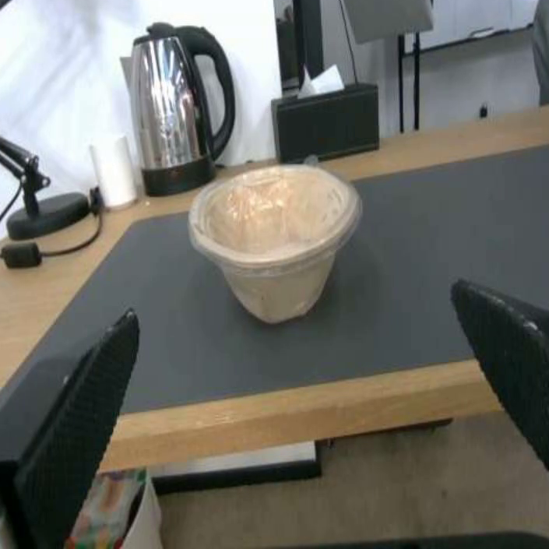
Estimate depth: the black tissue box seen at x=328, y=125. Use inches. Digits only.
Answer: 28.5
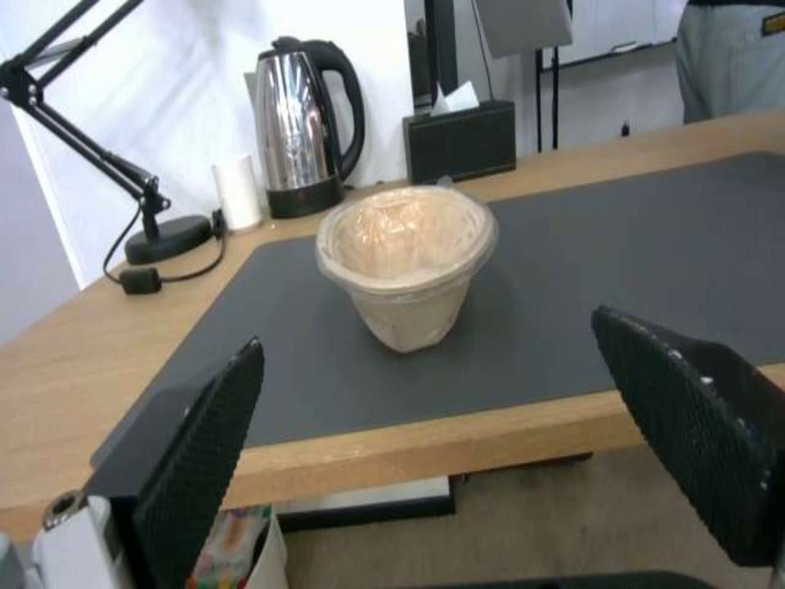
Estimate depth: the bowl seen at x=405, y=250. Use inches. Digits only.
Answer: 15.9
